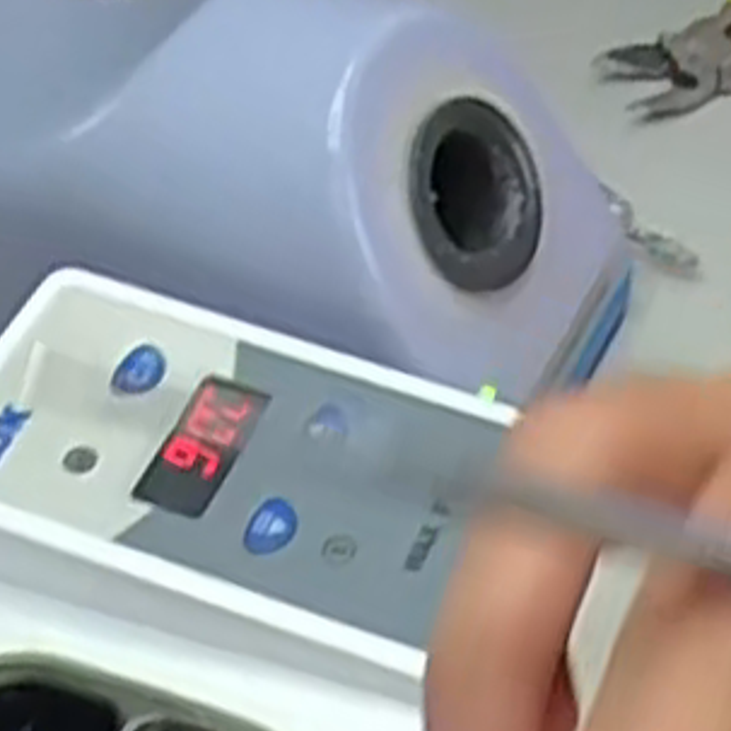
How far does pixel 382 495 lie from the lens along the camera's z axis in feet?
0.878

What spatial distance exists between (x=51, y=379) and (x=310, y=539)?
0.060m

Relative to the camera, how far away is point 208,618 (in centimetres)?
25.8

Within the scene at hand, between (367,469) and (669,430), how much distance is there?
93 mm

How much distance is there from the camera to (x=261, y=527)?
26.5 cm

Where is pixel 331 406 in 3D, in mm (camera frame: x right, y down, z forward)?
(-6, 8, 283)

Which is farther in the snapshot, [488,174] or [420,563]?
[488,174]

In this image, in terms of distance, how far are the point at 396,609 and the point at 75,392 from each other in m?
0.076

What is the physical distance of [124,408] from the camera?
0.282 meters

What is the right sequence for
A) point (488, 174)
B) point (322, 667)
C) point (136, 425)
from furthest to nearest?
point (488, 174)
point (136, 425)
point (322, 667)

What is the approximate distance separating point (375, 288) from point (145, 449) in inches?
2.21

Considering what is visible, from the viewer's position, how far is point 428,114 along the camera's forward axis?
1.023 ft

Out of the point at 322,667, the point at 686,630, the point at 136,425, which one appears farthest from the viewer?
the point at 136,425

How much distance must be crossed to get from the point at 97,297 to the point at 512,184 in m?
0.091

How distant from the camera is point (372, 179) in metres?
0.298

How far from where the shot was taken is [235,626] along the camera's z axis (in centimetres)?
25.6

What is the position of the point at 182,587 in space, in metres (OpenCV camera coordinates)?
(-0.031, 0.038, 0.258)

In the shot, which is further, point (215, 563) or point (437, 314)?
point (437, 314)

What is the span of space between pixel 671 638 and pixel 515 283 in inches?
6.47

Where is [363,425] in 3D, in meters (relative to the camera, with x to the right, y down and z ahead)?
(0.000, 0.011, 0.279)

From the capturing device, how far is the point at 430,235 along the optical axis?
305 mm

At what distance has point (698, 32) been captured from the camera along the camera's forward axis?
43.4 cm

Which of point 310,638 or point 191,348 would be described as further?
point 191,348
